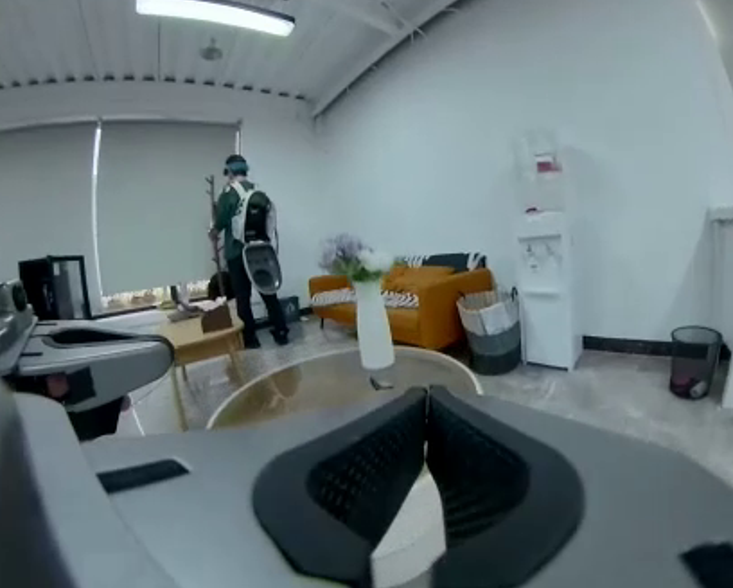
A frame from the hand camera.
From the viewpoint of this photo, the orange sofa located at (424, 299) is 145.0 cm away.
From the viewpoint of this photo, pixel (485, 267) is 180.9 cm away.
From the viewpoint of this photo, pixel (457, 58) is 158.4 cm away.
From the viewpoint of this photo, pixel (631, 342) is 106.0 cm away.
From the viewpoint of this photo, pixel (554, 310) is 117.6 cm away.
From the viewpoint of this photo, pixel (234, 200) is 227.4 cm away.
